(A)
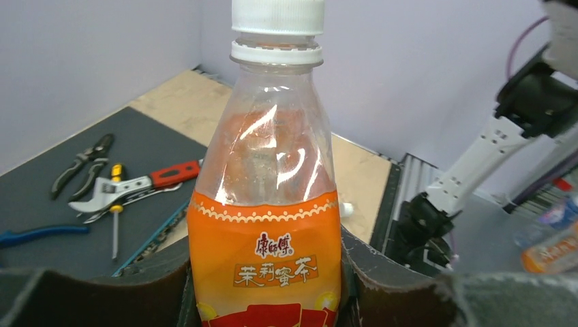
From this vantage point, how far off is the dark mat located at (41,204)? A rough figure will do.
Maybe 486 millimeters.
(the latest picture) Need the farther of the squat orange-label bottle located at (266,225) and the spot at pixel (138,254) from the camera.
The spot at pixel (138,254) is deeper.
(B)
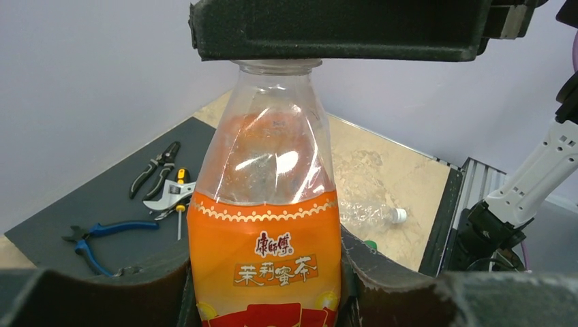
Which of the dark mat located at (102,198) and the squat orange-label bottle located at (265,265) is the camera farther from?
That would be the dark mat.
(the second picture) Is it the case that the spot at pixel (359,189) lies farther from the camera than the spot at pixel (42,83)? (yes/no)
Yes.
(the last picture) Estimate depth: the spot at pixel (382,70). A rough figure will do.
It's roughly 795 millimeters from the lens.
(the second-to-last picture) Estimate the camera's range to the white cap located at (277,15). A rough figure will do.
The camera is 83 millimeters from the white cap located at (277,15).
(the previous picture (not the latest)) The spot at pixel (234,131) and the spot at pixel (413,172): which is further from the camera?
The spot at pixel (413,172) is the more distant one.
